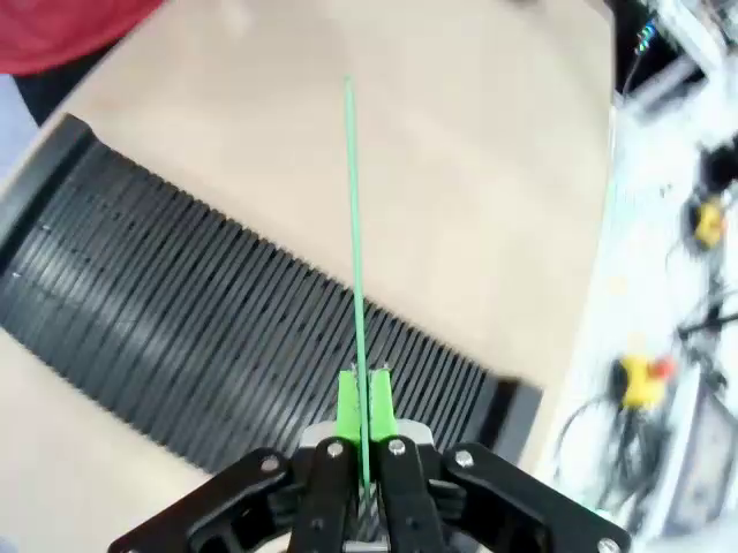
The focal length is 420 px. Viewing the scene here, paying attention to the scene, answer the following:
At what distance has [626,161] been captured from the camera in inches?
29.55

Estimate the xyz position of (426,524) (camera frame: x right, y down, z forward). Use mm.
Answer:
(12, 52, 78)

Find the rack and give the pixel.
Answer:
(218, 346)

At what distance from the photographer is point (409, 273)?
0.379 meters

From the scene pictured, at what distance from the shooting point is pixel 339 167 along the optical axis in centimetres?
38.4

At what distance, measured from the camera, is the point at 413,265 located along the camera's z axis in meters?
0.382

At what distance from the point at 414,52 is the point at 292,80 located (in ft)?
0.542

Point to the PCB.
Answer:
[355, 254]

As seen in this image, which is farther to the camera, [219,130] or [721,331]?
[721,331]

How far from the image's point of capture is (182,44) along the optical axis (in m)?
0.366

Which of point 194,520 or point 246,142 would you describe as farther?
point 246,142

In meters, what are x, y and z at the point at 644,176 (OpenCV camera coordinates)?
(0.589, -0.227, 0.739)

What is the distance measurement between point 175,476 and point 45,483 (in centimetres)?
11.5

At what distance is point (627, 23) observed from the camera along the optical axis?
4.019 feet

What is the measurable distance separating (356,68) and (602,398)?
61.2 cm

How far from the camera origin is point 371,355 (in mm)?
322

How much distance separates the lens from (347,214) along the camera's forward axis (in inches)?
14.72

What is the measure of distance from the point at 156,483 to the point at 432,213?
1.123 ft

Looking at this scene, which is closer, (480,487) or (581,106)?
(480,487)
